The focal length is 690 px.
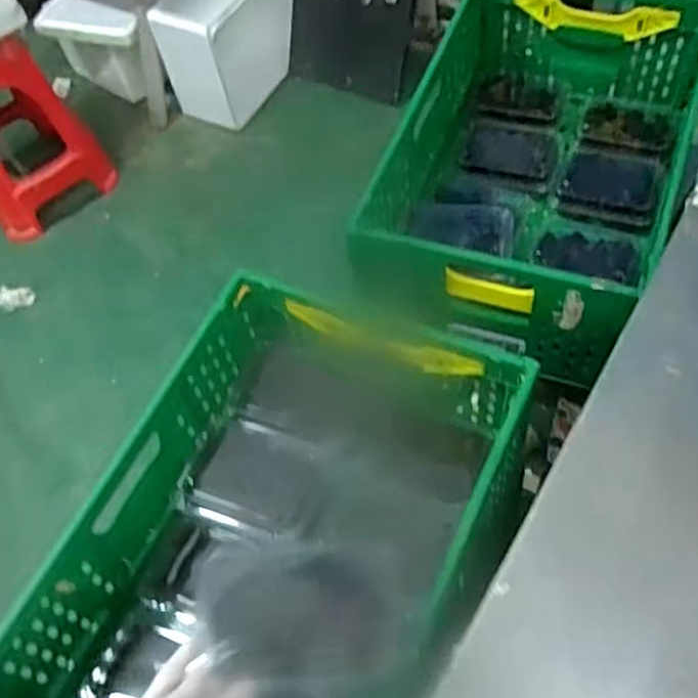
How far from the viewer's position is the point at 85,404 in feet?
5.650

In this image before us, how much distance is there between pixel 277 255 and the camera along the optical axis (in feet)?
6.462

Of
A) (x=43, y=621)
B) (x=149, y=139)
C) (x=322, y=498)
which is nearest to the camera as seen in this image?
(x=43, y=621)

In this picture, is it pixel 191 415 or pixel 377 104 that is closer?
pixel 191 415

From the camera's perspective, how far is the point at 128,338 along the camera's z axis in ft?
6.000

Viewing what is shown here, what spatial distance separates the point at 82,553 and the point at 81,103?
76.79 inches

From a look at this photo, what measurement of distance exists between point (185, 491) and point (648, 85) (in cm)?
108.1

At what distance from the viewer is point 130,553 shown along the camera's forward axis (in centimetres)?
83.2

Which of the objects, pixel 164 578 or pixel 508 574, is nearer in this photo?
pixel 508 574

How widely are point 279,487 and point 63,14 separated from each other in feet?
6.902

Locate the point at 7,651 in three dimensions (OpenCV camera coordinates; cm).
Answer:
(-34.6, 31.1, 68.4)

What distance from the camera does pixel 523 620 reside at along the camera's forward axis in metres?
0.564

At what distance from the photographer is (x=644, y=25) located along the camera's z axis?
4.042 feet

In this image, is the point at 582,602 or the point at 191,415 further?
the point at 191,415

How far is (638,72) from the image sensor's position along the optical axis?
4.294 feet

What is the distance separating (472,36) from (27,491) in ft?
4.336

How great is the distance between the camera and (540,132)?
1281 mm

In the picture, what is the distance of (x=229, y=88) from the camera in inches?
87.83

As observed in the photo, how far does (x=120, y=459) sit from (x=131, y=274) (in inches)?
50.45

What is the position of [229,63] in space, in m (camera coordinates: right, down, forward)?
(-0.327, -0.777, 2.208)

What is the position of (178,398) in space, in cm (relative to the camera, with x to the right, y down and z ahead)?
(-20.1, 6.8, 85.1)

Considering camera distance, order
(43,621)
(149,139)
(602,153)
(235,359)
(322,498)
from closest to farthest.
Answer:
1. (43,621)
2. (322,498)
3. (235,359)
4. (602,153)
5. (149,139)

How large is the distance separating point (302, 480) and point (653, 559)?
0.431m
